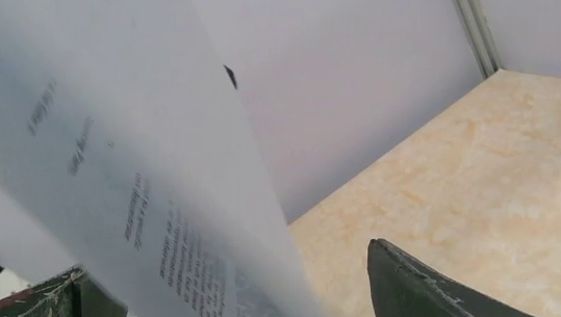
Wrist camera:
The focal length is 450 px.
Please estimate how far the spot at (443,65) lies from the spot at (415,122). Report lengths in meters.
About 0.121 meters

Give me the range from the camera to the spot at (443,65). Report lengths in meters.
About 0.915 meters

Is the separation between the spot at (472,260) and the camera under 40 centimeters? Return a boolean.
False

